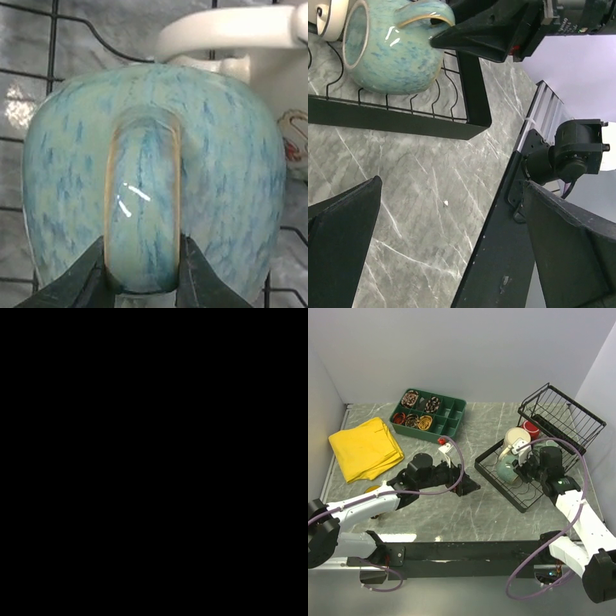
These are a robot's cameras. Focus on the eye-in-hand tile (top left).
What depth does the camera see the larger grey-green cup at (225, 169) at?
=> 155 mm
What is the direct line distance between the point at (165, 52) and the larger grey-green cup at (225, 169)?
=> 70 mm
Tell me if the point at (115, 99) is farther away than the point at (92, 16). Reply YES or NO.
=> NO
The point at (192, 234) — depth?
=> 148 mm
